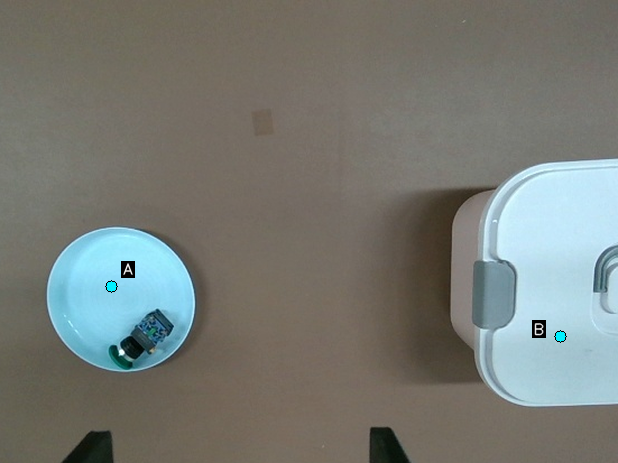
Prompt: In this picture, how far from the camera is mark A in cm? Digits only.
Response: 55.4

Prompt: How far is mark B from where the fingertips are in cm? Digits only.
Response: 36.7

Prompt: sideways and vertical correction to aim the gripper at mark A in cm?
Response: left 19.5, then up 1.2

